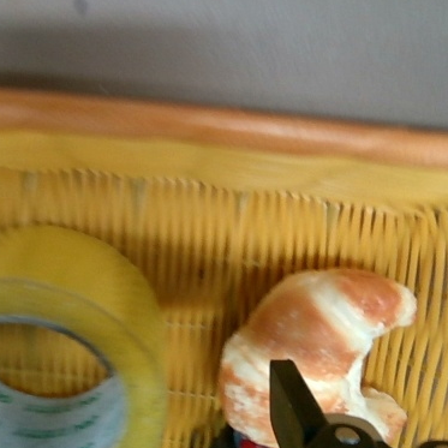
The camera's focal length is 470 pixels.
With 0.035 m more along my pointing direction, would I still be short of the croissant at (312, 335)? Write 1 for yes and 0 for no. 0
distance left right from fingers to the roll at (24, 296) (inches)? left: 1.5
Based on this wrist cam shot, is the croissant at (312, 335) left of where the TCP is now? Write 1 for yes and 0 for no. 0
